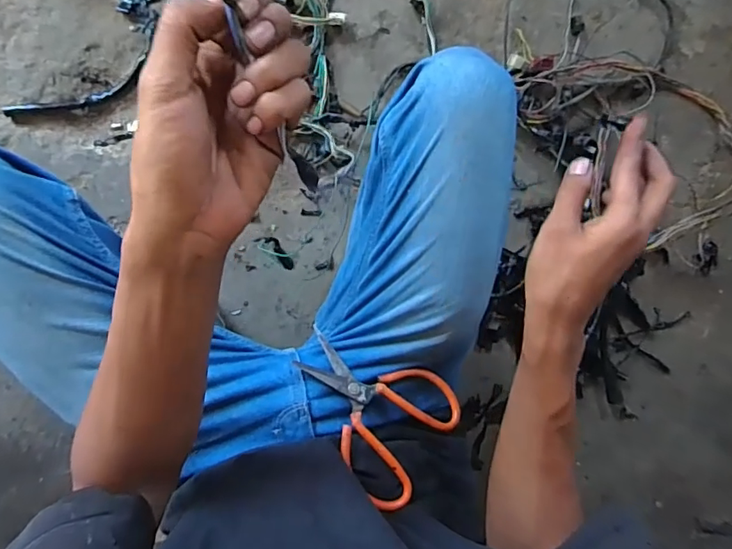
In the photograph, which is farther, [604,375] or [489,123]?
[604,375]

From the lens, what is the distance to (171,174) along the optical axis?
24.6 cm

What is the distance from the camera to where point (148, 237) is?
0.863ft

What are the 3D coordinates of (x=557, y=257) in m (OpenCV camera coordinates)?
(0.144, -0.014, 0.377)

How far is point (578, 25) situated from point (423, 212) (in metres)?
0.55

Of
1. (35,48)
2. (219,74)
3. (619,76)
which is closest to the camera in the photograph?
(219,74)

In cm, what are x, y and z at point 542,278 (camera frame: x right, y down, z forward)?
(13.5, 0.2, 38.6)

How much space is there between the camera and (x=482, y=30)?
0.79 metres

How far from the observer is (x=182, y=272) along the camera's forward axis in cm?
28.3

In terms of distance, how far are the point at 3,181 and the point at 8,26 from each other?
490 mm

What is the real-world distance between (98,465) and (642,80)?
3.003 feet

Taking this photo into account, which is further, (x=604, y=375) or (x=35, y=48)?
(x=604, y=375)

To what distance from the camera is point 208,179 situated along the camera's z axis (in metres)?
0.26

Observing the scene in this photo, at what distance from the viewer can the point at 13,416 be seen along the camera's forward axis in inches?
29.71

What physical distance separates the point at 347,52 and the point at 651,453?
33.27 inches

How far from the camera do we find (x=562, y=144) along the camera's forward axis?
2.570 feet

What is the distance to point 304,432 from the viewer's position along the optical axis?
0.51 metres

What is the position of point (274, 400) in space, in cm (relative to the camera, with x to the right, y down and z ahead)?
(-9.3, 12.7, 50.6)

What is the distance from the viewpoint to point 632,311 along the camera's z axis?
2.818 feet

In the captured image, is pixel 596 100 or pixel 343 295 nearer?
pixel 343 295

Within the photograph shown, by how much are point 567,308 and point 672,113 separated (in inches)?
25.35

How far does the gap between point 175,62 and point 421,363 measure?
388 mm

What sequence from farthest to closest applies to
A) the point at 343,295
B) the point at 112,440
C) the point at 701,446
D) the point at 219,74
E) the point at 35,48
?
the point at 701,446 → the point at 35,48 → the point at 343,295 → the point at 112,440 → the point at 219,74
